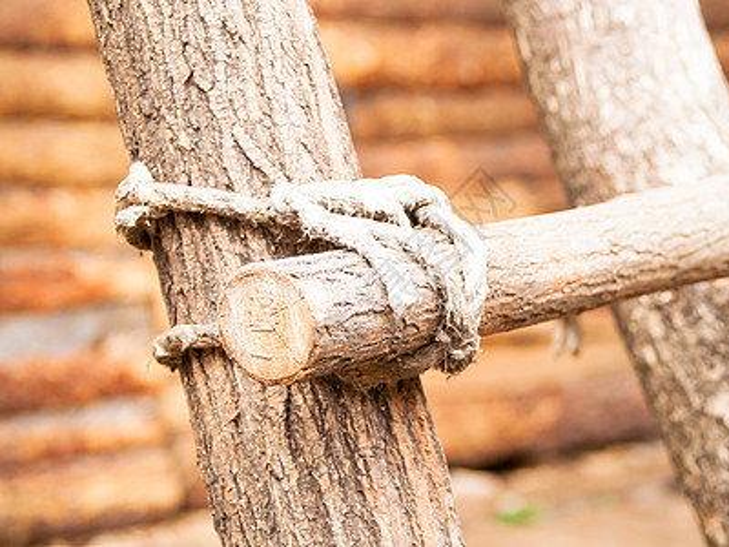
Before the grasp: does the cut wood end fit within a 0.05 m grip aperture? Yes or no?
no
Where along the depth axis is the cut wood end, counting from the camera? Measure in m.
~0.81 m
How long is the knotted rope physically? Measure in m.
~0.25 m
